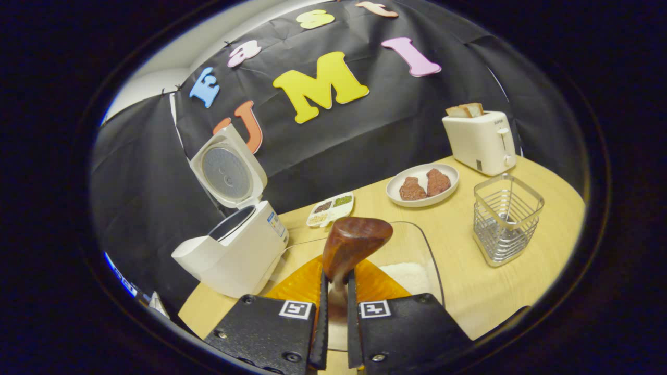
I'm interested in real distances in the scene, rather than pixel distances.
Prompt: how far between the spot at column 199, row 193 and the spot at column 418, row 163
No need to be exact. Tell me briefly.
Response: Roughly 44 inches in a straight line.

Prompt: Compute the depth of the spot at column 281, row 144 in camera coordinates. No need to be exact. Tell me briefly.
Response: 28 inches or so.

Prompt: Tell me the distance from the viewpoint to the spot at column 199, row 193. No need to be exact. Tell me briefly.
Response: Approximately 28 inches.

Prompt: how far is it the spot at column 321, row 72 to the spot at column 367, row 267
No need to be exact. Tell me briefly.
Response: Straight line: 32 inches.

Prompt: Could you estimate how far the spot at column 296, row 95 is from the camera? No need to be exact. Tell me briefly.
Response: The spot at column 296, row 95 sits about 24 inches away.

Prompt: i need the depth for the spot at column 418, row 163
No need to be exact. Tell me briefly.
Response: 26 inches or so.

